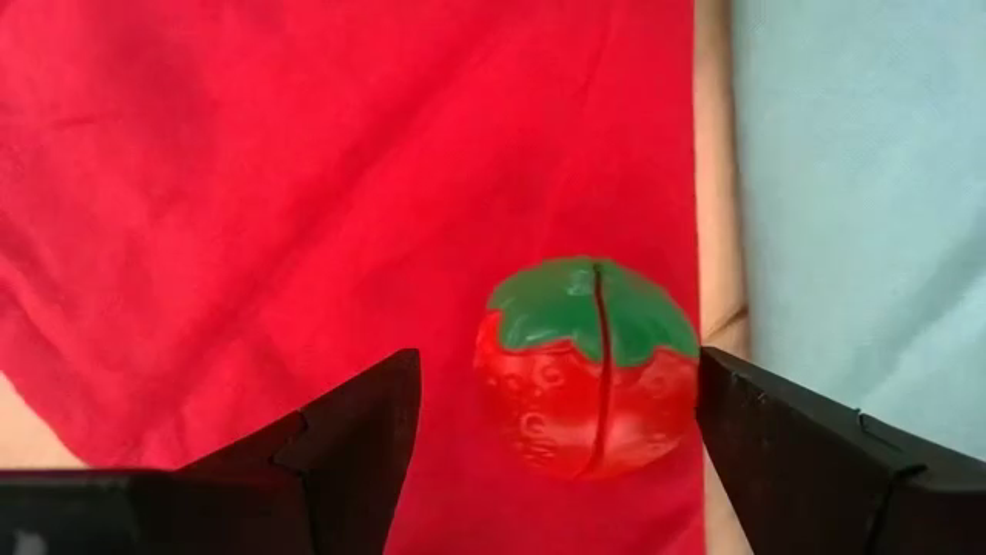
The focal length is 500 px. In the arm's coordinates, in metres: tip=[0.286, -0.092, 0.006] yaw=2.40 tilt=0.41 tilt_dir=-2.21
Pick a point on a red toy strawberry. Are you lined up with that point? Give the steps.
Red toy strawberry: pixel (589, 370)
Spot straight below the gripper: (543, 370)
Gap right in the picture ≈ 0.007 m
Gap up in the picture ≈ 0.003 m
Picture right, in the arm's axes = (cos(yaw), sin(yaw)) = (cos(2.40), sin(2.40)) = (-0.737, 0.675)
Picture up, in the arm's axes = (-sin(yaw), cos(yaw)) = (-0.675, -0.737)
Move = gap right × picture right + gap up × picture up = 0.007 × (-0.737, 0.675) + 0.003 × (-0.675, -0.737) = (-0.007, 0.003) m
New position = tip + move = (0.286, -0.092) + (-0.007, 0.003) = (0.279, -0.089) m
Distance to move = √((-0.007)² + 0.003²) = 0.008 m
Lined up (within 0.02 m)? 0.008 < 0.02, so yes
